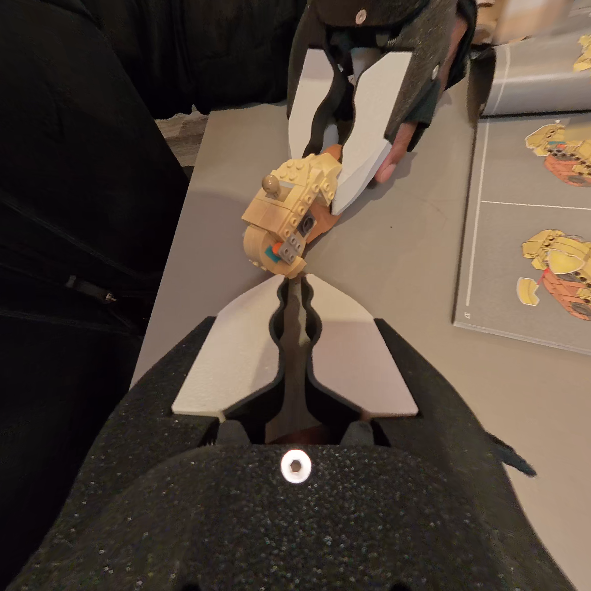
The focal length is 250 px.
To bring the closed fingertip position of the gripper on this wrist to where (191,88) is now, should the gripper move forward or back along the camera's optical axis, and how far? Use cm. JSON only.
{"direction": "forward", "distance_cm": 14.3}

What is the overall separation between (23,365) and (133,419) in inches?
5.56

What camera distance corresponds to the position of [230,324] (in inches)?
3.60

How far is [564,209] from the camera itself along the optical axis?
0.527 ft

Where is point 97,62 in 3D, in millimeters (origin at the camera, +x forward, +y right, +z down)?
(190, -152, -178)

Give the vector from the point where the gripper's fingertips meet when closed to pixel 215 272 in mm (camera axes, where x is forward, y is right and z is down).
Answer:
(67, -68, -10)

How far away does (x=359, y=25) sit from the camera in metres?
0.139

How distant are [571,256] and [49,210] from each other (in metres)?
0.324

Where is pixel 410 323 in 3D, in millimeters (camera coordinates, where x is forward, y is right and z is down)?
(159, 74, 18)

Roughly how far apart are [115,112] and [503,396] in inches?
13.17

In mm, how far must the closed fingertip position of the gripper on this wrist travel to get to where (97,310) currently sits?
151

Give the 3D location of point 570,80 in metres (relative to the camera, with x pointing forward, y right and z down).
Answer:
(0.166, 0.184, -0.144)

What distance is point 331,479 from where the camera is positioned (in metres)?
0.048

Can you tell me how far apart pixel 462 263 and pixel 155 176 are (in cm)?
27.3

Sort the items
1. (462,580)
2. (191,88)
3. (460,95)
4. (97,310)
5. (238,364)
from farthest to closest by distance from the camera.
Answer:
1. (191,88)
2. (460,95)
3. (97,310)
4. (238,364)
5. (462,580)

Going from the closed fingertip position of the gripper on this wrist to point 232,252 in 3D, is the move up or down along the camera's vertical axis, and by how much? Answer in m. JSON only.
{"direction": "up", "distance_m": 0.028}

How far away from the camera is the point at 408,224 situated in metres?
0.187

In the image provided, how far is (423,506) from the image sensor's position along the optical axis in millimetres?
45

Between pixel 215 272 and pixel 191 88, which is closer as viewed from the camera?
pixel 215 272

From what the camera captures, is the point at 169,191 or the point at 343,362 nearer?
the point at 343,362

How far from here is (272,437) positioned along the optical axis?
0.496 feet

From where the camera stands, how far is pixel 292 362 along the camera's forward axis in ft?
0.546

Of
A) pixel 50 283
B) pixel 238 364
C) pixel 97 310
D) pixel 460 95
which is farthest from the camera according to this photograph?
pixel 460 95

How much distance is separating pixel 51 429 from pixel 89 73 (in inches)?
9.76

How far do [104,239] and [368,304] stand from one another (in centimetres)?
20.3

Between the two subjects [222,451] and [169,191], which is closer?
[222,451]

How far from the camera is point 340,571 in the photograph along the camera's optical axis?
3.8 cm
